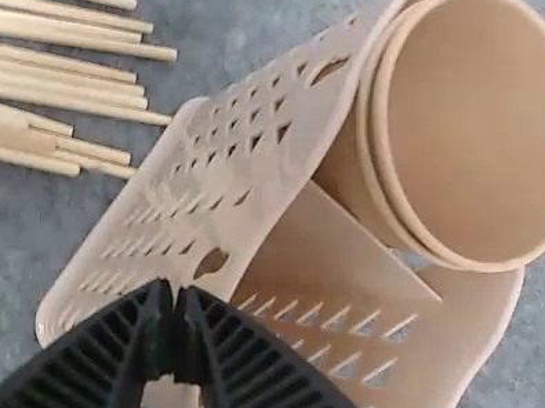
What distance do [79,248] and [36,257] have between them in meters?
0.019

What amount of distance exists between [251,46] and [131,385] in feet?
0.849

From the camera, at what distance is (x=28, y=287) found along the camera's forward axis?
265 mm

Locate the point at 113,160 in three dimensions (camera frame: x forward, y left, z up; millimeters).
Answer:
(290, 75, 21)

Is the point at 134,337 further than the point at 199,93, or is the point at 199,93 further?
the point at 199,93

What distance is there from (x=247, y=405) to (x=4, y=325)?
7.74 inches

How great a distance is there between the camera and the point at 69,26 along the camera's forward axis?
0.287 m

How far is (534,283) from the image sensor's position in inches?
16.56

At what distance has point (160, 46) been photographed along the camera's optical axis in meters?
0.311

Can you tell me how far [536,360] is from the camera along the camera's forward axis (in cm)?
41.4

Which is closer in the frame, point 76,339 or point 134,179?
point 76,339

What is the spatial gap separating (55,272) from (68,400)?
0.621ft

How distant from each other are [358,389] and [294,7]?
8.94 inches

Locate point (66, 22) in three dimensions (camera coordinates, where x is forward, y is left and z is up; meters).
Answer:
(0.287, 0.097, 0.086)

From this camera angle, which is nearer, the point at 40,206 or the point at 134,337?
the point at 134,337

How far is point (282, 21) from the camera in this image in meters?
0.350

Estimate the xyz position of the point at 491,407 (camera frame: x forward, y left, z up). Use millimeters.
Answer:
(392, -129, -120)

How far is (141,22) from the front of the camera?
0.307m

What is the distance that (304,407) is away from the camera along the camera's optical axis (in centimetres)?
9.8

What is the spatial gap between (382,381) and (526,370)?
0.238 m

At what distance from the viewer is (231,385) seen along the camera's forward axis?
0.102 meters
